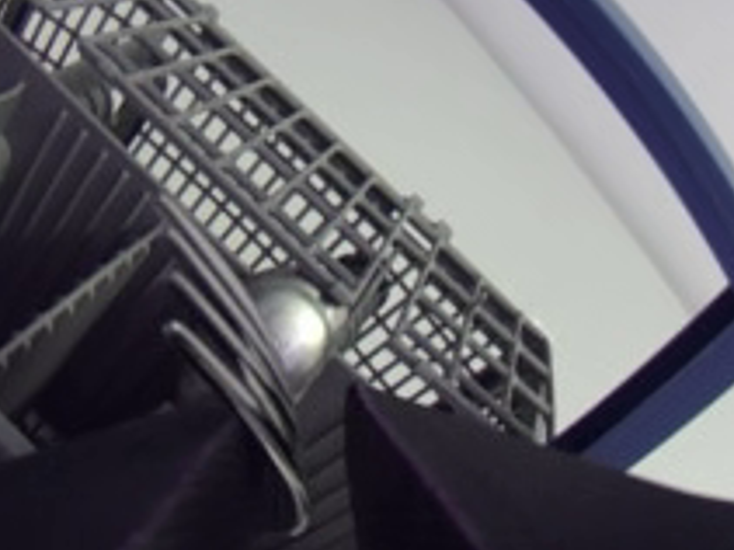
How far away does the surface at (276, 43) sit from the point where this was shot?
50.6 centimeters

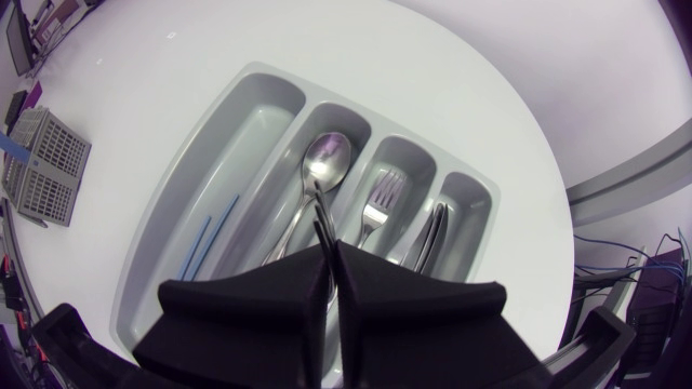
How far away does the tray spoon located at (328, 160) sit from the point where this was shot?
23.0 centimeters

